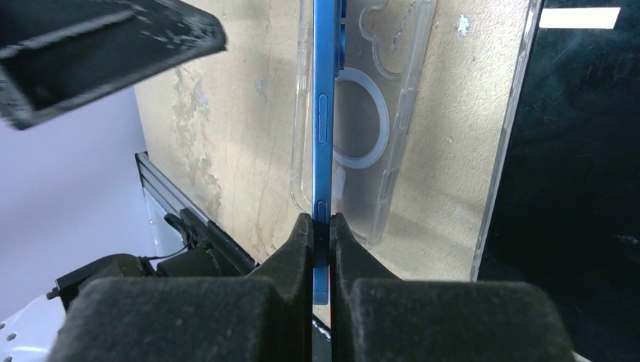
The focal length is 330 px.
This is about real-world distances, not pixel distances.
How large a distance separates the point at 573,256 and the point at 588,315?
23 millimetres

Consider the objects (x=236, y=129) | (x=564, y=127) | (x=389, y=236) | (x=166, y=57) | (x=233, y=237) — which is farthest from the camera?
(x=233, y=237)

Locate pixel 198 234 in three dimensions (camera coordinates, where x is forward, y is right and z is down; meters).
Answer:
(0.416, -0.163, 0.061)

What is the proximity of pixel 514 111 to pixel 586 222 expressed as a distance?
0.044 metres

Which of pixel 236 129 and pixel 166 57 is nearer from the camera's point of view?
pixel 166 57

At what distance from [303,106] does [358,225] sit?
8.4 centimetres

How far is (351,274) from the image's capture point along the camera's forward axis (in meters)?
0.079

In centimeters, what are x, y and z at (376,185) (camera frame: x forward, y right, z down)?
(18.5, 2.9, -0.1)

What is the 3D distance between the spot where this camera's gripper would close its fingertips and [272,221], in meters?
0.147

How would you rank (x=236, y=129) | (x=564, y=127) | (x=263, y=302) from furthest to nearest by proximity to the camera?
(x=236, y=129) > (x=564, y=127) > (x=263, y=302)

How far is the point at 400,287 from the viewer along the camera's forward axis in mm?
34

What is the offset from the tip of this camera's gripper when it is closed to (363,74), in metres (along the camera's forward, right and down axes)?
(0.020, 0.021, -0.073)

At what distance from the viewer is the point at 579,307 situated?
0.118 meters

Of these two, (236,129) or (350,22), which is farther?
(236,129)

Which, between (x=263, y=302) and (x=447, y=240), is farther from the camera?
(x=447, y=240)

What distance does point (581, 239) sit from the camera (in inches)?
4.37

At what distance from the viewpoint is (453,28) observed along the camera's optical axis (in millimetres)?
131

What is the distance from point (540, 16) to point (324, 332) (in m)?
0.123

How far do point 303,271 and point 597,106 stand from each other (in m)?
0.100

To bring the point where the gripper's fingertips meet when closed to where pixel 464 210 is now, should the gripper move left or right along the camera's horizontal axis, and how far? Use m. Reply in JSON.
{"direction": "right", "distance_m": 0.066}

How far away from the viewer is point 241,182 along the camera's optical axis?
12.26 inches

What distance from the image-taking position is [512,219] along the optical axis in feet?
0.415

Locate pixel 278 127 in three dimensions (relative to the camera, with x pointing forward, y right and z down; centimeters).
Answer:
(24.0, -3.5, -4.3)

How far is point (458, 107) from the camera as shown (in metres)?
0.139

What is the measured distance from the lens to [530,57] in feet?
0.351

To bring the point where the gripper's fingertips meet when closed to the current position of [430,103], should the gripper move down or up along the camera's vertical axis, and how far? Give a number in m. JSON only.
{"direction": "up", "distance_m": 0.053}

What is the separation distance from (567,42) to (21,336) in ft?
1.328
